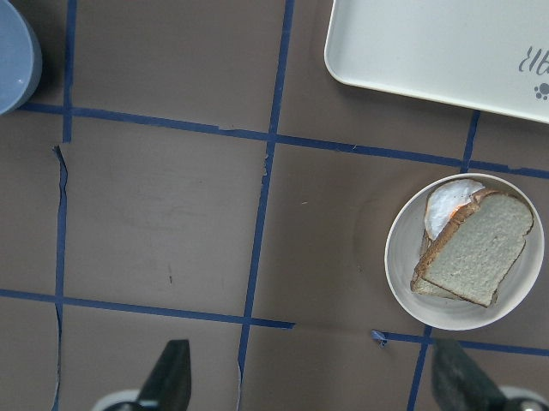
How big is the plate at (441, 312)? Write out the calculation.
Actual size: about 20.0 cm
Opposite edges: (405, 310), (523, 193)
Size in the image = sqrt((523 - 405)^2 + (310 - 193)^2) = 166 px
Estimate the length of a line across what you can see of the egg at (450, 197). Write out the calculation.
Actual size: about 7.4 cm
Opposite edges: (424, 225), (468, 179)
Size in the image = sqrt((468 - 424)^2 + (225 - 179)^2) = 64 px
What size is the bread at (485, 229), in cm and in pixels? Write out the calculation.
Actual size: about 13.2 cm
Opposite edges: (449, 291), (507, 194)
Size in the image = sqrt((507 - 449)^2 + (291 - 194)^2) = 113 px
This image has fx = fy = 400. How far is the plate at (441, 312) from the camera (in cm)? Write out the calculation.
Distance from the camera = focal length * actual size / size in the image = 400 * 20.0 / 166 = 48.2 cm
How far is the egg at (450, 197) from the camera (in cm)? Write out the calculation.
Distance from the camera = focal length * actual size / size in the image = 400 * 7.4 / 64 = 46.2 cm
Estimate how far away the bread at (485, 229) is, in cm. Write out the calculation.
Distance from the camera = focal length * actual size / size in the image = 400 * 13.2 / 113 = 46.7 cm
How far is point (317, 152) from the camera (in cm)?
48.3
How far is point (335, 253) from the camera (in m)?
0.507
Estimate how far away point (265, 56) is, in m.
0.461
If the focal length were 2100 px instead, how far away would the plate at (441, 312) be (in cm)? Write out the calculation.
Distance from the camera = focal length * actual size / size in the image = 2100 * 20.0 / 166 = 253.0 cm
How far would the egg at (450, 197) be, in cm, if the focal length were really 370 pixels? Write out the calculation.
Distance from the camera = focal length * actual size / size in the image = 370 * 7.4 / 64 = 42.8 cm
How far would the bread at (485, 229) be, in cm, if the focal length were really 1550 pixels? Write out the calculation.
Distance from the camera = focal length * actual size / size in the image = 1550 * 13.2 / 113 = 181.1 cm
